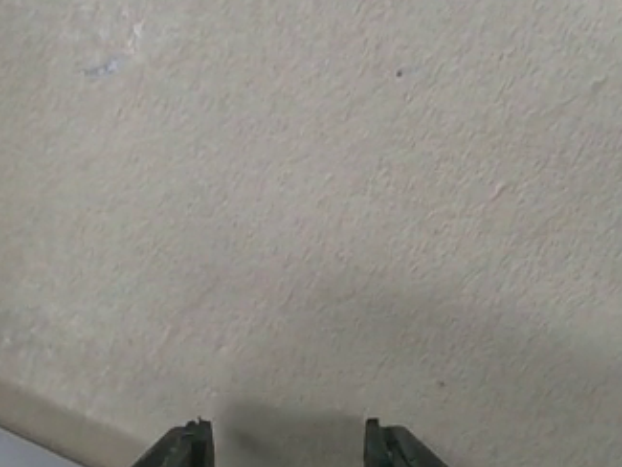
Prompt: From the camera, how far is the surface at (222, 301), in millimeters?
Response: 159 mm.

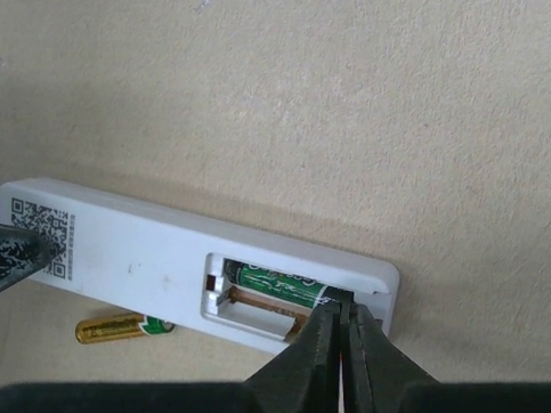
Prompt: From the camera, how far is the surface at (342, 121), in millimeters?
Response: 162 mm.

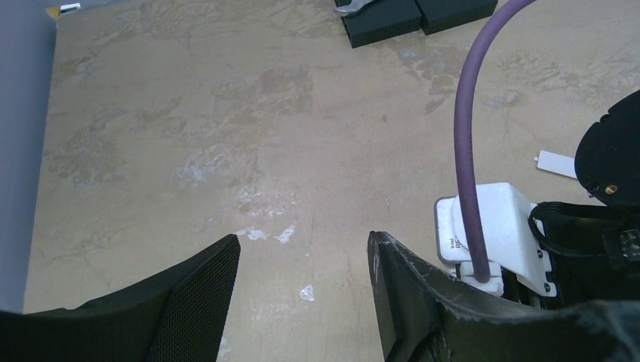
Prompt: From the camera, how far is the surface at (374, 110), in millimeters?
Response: 422 mm.

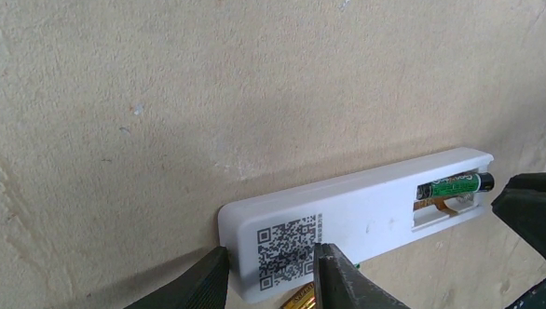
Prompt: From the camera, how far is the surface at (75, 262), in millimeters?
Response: 133 mm.

